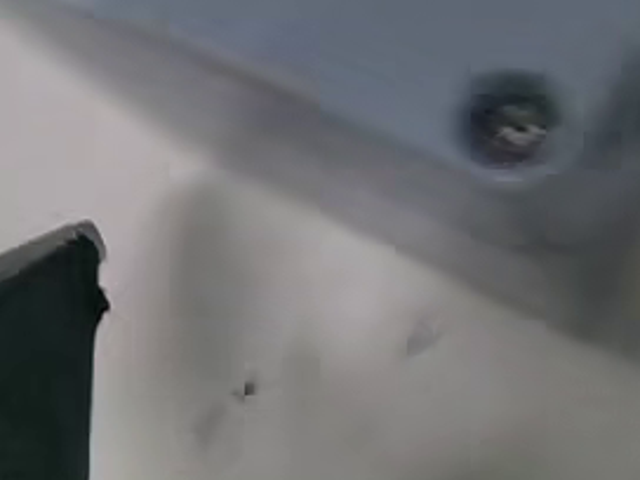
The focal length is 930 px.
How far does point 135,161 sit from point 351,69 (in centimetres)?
6.1

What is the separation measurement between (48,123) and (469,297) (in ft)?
0.211

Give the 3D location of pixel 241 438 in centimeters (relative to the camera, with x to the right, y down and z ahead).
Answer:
(-0.9, 2.3, 11.3)

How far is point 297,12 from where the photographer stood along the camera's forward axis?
3.01 inches

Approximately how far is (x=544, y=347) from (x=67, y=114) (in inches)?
2.87

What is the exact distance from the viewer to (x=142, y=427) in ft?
0.378

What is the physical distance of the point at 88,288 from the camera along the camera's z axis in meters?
0.113

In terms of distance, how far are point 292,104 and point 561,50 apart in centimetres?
2.3

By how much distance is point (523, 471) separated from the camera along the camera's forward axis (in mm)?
104

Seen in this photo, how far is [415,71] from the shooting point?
2.89 inches

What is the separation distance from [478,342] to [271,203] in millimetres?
33

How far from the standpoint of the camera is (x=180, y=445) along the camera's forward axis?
0.114 m

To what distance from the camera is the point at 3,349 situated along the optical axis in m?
0.081

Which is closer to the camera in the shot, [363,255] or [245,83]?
[245,83]

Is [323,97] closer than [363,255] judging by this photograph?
Yes

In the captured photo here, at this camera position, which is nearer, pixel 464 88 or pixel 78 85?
pixel 464 88

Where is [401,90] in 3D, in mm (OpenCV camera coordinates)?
(7, -12, 73)

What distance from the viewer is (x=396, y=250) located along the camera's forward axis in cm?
11.7

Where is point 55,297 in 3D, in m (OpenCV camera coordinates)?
(-0.027, 0.006, 0.097)

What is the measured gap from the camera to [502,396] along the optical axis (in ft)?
0.352

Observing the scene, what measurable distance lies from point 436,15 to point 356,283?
1.93 inches
